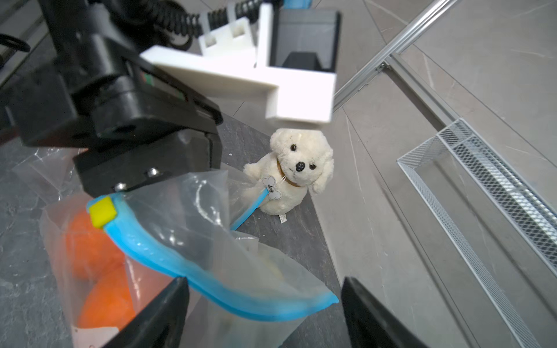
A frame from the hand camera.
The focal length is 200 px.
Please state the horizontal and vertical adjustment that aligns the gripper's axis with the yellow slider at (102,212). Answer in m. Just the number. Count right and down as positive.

-0.086, -0.027

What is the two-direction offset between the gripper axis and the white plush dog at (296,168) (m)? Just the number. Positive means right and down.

0.048, 0.070

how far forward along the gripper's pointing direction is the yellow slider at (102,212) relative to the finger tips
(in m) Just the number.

0.017

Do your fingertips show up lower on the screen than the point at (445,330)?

no

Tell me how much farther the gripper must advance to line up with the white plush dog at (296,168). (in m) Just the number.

0.276

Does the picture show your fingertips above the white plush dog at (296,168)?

no

